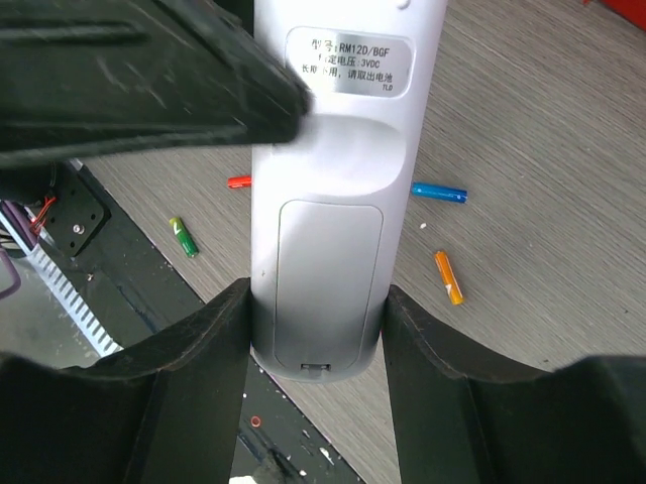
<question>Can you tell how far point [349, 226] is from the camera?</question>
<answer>10.4 cm</answer>
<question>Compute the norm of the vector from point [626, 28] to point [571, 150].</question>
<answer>9.5 cm</answer>
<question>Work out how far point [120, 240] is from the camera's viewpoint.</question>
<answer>40.8 cm</answer>
